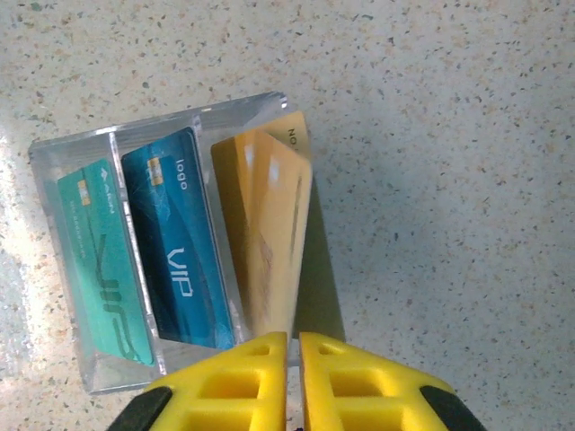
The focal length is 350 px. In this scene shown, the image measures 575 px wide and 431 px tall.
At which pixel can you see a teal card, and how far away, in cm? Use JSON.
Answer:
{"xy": [97, 269], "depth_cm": 15.6}

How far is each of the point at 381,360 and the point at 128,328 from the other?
0.117 metres

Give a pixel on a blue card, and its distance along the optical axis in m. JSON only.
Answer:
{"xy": [179, 242], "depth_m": 0.143}

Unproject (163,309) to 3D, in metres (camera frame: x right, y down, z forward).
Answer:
(-0.056, 0.040, 0.157)

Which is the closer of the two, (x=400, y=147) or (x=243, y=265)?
(x=243, y=265)

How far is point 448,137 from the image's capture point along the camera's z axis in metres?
0.203

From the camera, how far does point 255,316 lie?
5.04 inches

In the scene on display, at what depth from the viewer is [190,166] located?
132 mm

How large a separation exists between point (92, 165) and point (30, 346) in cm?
10.8

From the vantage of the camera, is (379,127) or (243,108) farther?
(379,127)

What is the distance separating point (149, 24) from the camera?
18.0 cm

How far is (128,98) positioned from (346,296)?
0.158 metres

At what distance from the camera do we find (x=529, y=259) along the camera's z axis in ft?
0.700

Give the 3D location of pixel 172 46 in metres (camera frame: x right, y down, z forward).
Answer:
(-0.060, -0.090, 0.182)

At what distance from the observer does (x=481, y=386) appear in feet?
0.698

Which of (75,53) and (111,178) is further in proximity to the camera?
(75,53)

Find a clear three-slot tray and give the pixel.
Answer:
(163, 120)

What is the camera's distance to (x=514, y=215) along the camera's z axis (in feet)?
0.691

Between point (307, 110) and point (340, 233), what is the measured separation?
7.0cm

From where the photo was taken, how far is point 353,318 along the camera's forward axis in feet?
0.658

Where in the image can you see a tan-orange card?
(269, 233)
